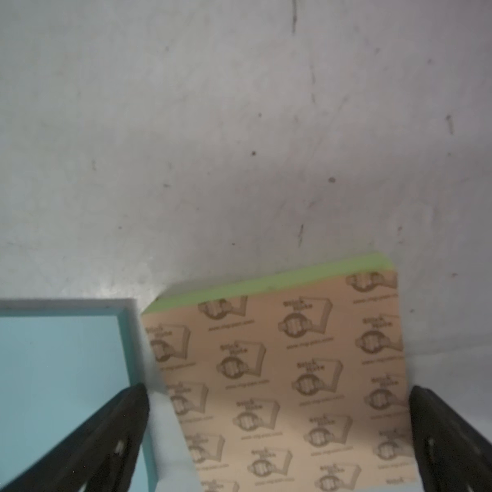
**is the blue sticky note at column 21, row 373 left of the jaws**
yep

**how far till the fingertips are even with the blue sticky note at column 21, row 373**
I'd say 0.006m.

